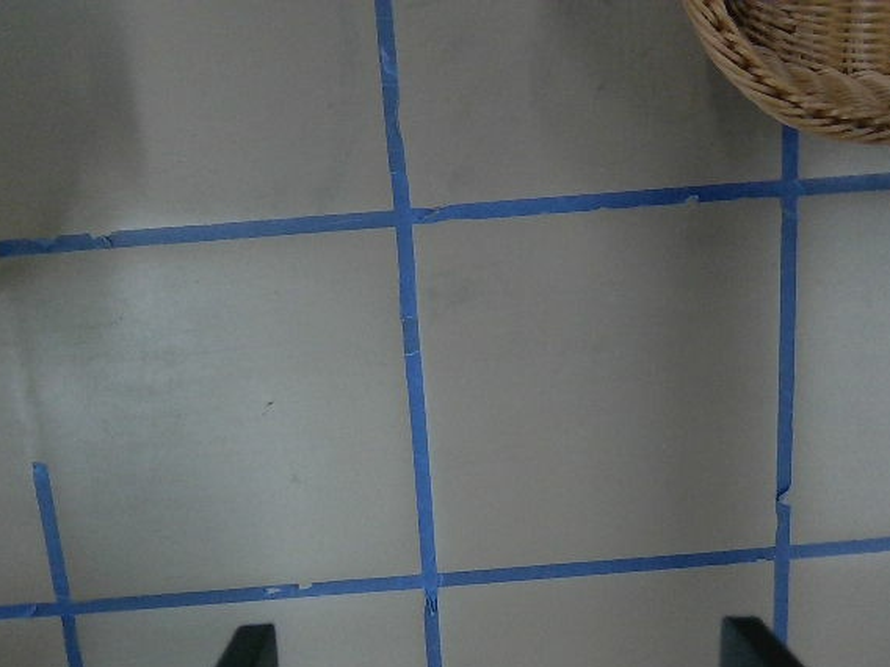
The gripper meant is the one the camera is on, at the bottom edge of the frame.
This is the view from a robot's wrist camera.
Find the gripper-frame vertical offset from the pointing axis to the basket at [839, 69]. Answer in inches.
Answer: 8.1 in up
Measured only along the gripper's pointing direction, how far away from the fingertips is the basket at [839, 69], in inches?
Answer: 11.1 in
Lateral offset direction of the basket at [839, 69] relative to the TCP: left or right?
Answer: right
